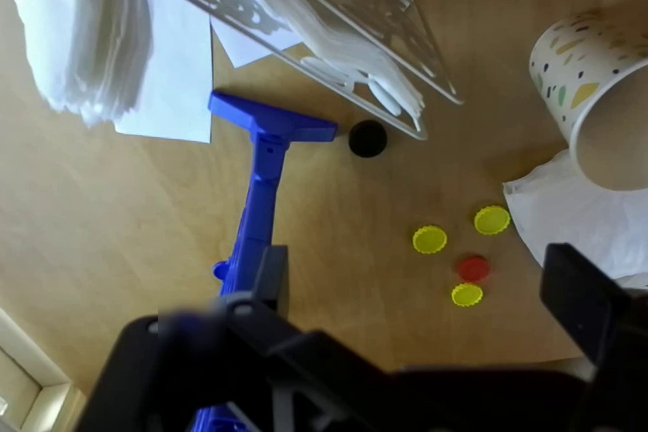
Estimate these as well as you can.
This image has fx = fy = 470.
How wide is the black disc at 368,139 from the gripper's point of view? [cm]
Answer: about 3.2 centimetres
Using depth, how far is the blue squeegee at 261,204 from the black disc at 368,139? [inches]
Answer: about 5.0 inches
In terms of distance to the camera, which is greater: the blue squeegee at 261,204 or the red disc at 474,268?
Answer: the red disc
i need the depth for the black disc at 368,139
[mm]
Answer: about 385 millimetres
